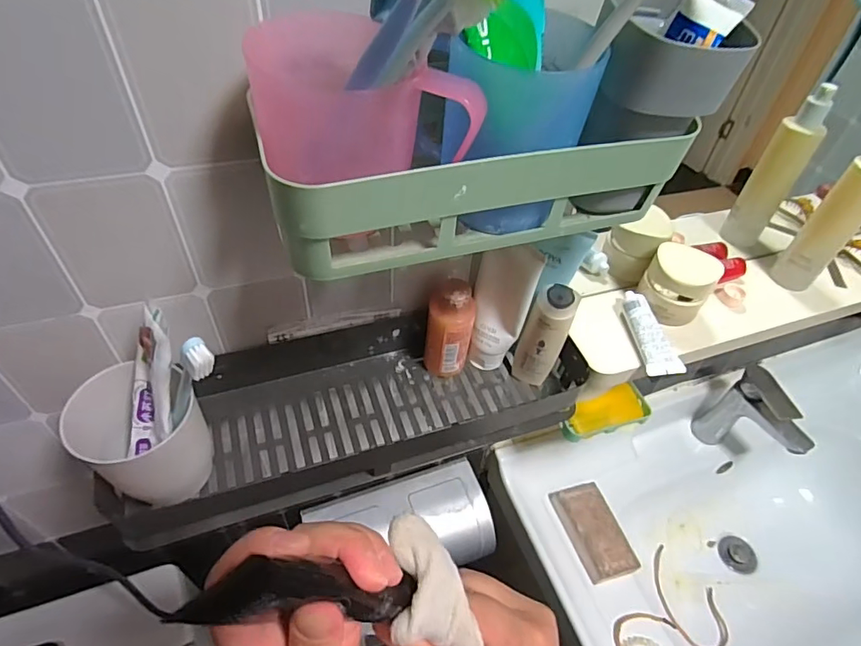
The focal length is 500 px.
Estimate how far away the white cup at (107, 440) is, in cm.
36.7
